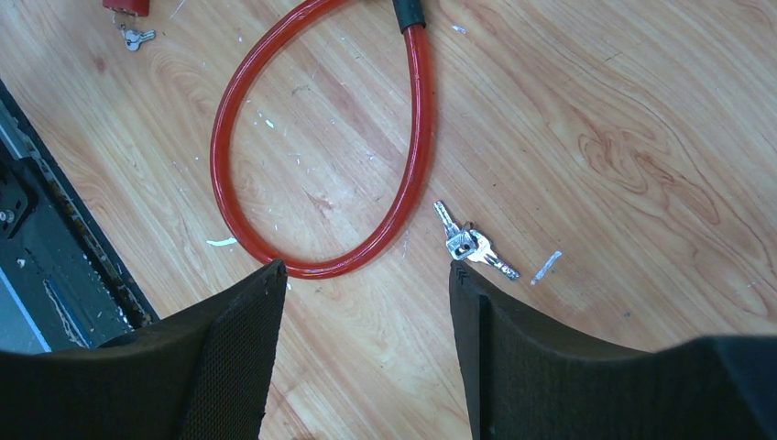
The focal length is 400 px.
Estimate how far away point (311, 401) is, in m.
0.311
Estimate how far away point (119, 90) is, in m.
0.356
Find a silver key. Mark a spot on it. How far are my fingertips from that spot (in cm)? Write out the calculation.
Where the fingertips would meet: at (369, 269), depth ≈ 14.9 cm
Silver key: at (460, 242), depth ≈ 25.1 cm
Forward = object depth - fingertip depth = 25.1 - 14.9 = 10.2 cm
Right of the fingertips ≈ 5.4 cm
Down from the fingertips ≈ -0.4 cm
Straight-line distance = sqrt(forward^2 + right^2 + down^2) = sqrt(10.2^2 + 5.4^2 + (-0.4)^2) = 11.5 cm
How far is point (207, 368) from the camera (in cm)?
8.2
